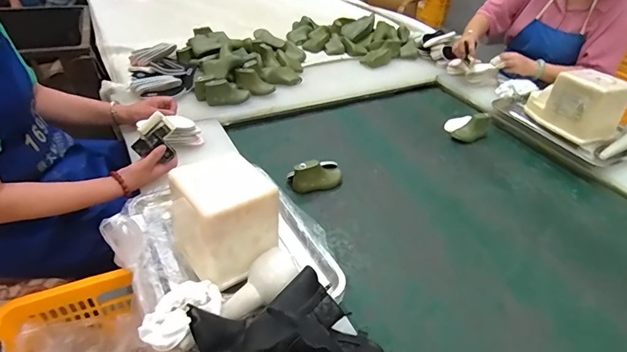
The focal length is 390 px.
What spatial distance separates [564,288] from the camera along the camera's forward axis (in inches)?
30.87

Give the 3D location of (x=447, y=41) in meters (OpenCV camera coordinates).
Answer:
(0.529, -0.532, 1.557)

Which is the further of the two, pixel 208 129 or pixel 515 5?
pixel 515 5

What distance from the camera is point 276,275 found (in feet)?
2.04

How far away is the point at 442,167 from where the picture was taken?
1134mm

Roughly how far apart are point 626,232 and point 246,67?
1122 millimetres

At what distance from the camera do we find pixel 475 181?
108.6 centimetres

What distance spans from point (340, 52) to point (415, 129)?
521mm

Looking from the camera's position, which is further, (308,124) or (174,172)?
(308,124)

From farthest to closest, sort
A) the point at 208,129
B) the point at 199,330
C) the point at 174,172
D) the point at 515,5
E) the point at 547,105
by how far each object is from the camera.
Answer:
the point at 515,5 → the point at 547,105 → the point at 208,129 → the point at 174,172 → the point at 199,330

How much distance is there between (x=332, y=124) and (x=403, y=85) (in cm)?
43.1

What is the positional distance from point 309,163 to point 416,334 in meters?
0.45

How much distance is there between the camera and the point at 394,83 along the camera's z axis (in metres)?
1.49

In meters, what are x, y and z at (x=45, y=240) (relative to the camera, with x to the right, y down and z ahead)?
(-0.534, 0.128, 0.785)

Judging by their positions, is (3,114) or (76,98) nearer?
(3,114)

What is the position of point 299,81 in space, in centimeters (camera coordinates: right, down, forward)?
(-5.0, -32.5, 135.5)

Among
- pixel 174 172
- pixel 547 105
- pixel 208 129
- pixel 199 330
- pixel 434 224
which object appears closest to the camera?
pixel 199 330

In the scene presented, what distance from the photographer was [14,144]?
740 millimetres

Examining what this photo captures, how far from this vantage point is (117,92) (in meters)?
1.21

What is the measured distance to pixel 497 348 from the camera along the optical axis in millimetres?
661

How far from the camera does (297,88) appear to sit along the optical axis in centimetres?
132.1

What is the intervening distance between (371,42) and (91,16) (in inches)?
49.23

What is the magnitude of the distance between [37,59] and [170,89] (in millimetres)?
635
